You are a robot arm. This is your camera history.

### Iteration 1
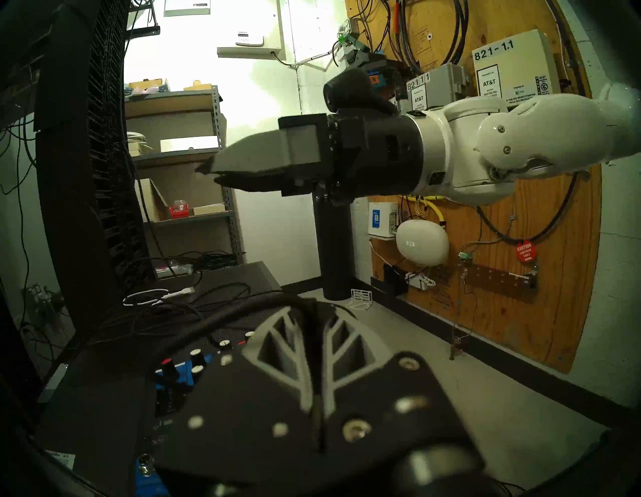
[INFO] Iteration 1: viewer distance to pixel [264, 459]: 46 millimeters
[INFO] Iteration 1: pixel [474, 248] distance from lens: 952 millimeters

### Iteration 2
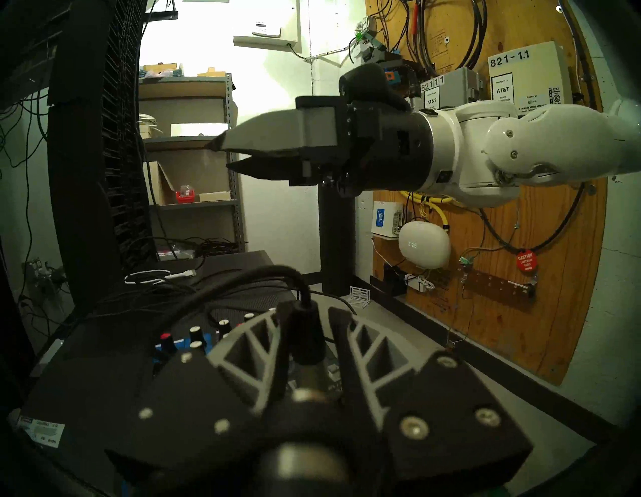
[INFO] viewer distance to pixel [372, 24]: 1249 millimeters

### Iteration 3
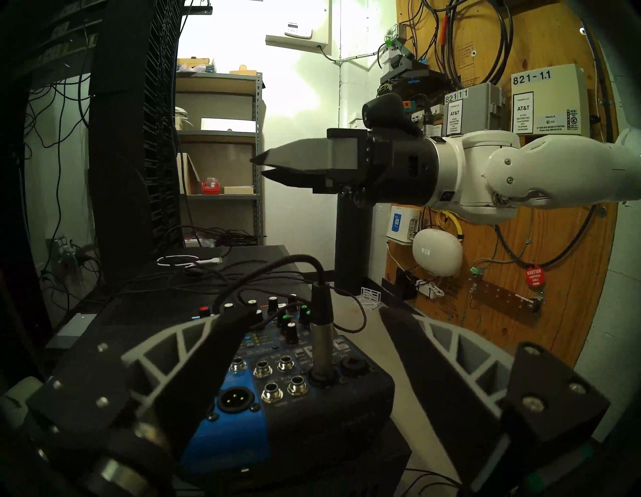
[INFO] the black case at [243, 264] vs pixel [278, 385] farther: The black case at [243, 264]
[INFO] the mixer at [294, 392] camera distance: 147 millimeters
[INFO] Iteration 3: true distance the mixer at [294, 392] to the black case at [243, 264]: 441 millimeters
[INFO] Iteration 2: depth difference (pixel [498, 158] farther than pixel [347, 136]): 44 millimeters
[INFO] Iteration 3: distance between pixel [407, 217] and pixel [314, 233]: 869 millimeters
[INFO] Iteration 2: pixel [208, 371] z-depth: 70 millimeters
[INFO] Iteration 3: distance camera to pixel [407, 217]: 1367 millimeters
